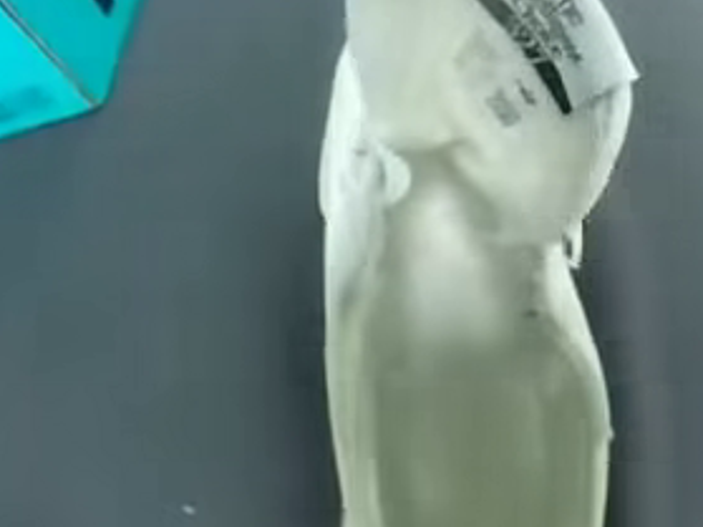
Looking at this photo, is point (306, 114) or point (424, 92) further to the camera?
point (306, 114)

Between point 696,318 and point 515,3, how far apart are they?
19.7 cm

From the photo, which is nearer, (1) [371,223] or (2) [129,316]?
(1) [371,223]

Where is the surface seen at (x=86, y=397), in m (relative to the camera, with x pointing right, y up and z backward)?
(-0.133, -0.059, -0.234)

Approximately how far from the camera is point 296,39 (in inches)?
10.90

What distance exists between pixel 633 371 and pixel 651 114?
0.141 m

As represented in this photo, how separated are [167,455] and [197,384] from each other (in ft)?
0.118

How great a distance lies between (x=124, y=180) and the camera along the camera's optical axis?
0.264m

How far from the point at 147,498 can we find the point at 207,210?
0.138 metres

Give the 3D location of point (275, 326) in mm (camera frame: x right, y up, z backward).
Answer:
(-34, -27, -233)

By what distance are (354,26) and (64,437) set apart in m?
0.233

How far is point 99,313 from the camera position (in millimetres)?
245

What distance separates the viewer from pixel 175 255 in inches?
9.77

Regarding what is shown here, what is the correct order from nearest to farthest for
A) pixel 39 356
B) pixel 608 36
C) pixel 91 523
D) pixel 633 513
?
pixel 608 36, pixel 633 513, pixel 91 523, pixel 39 356

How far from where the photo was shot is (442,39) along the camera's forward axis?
115mm

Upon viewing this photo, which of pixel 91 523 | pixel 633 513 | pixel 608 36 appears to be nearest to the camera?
pixel 608 36

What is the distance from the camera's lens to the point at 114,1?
0.272m

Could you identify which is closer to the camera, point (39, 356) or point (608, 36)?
point (608, 36)

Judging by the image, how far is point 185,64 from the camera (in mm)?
280

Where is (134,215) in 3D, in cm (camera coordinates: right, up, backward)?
(-11.1, 2.7, -25.7)

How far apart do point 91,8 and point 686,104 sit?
33.4 centimetres

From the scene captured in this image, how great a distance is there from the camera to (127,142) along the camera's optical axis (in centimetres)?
27.0

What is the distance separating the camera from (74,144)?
10.83 inches
